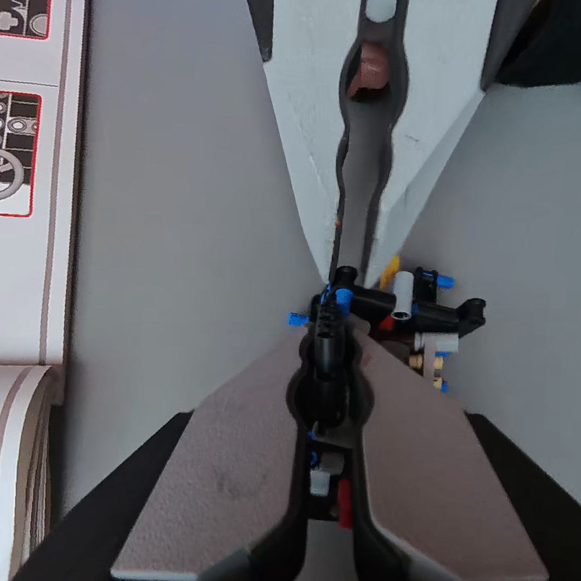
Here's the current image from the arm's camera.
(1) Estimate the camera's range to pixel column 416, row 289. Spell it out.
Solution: eighteen centimetres
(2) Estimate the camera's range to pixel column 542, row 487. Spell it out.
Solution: seven centimetres
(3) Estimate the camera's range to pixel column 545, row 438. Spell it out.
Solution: eighteen centimetres
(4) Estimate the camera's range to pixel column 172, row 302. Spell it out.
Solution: nineteen centimetres
